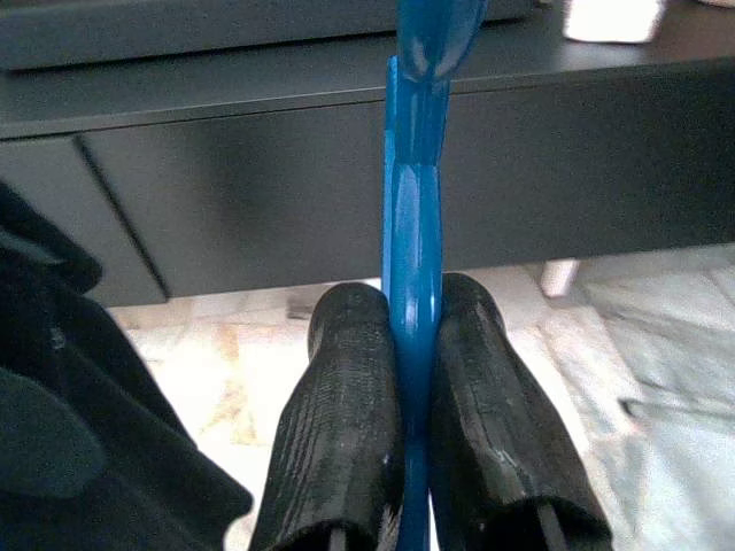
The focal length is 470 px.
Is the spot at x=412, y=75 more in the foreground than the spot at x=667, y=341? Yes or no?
yes
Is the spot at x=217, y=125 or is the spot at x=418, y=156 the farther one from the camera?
the spot at x=217, y=125
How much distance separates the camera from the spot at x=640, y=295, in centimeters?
97.6 centimeters
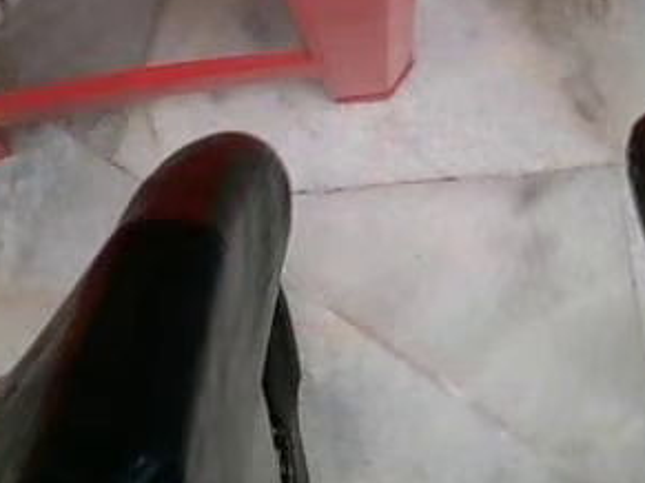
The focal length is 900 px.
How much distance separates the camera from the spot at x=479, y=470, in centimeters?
63.8 centimeters
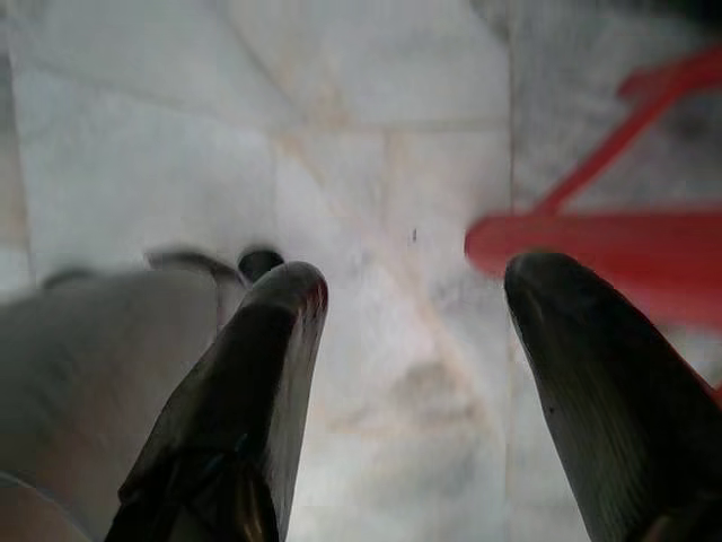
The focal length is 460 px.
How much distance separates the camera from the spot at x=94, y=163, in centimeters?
56.9 centimeters
